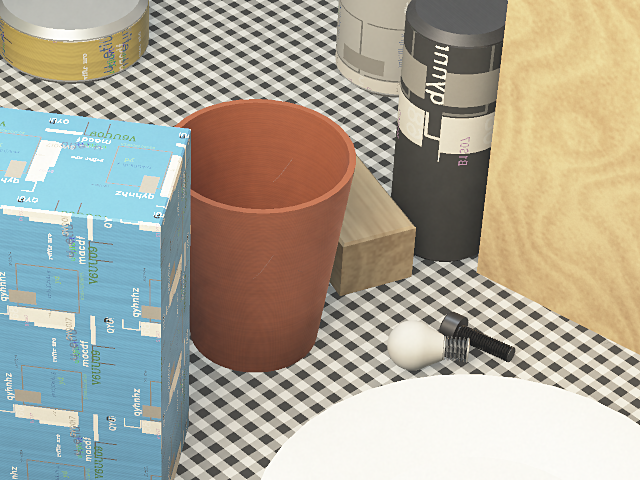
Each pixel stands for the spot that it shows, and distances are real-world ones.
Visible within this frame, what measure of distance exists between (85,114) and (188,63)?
7.5cm

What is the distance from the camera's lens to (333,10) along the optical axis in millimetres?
1239

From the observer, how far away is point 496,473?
938mm

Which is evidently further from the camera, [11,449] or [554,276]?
[554,276]

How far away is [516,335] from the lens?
101.8 centimetres

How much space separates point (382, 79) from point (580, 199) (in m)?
0.205

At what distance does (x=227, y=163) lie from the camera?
99.3cm

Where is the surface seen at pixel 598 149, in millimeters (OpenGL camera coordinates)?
(126, 41, -965)

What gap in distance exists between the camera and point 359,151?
44.49 inches

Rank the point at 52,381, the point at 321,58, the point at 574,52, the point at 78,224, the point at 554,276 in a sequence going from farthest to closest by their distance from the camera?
the point at 321,58
the point at 554,276
the point at 574,52
the point at 52,381
the point at 78,224

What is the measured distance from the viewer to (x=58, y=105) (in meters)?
1.151

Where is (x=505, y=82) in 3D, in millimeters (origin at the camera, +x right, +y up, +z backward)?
(85, 73, -982)

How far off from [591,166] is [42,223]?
0.281 meters

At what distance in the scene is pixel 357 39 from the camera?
1.153 metres

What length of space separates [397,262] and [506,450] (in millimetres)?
130

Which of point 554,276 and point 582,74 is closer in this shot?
point 582,74

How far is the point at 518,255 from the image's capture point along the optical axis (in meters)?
1.030
